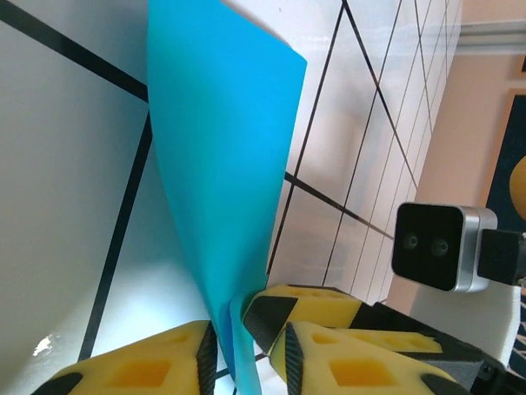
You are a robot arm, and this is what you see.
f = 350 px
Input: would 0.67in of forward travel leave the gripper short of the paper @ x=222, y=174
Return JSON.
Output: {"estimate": true}
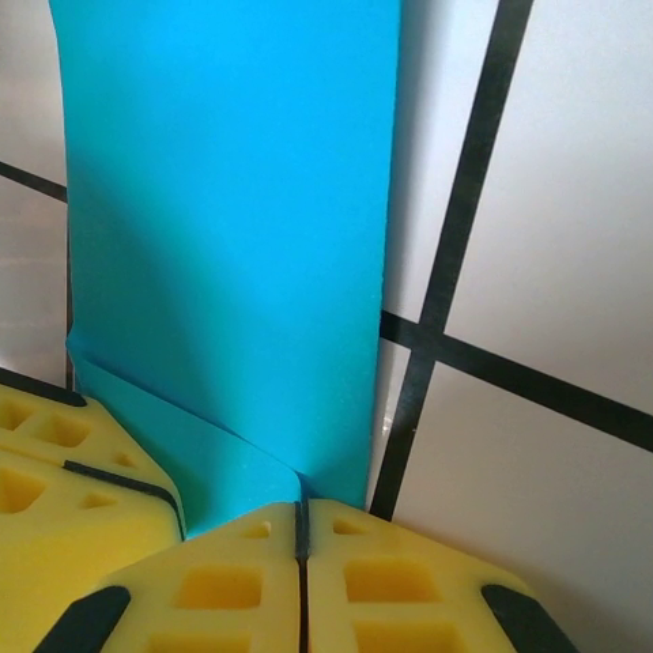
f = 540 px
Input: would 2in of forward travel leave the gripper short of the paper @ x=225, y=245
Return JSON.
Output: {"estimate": false}
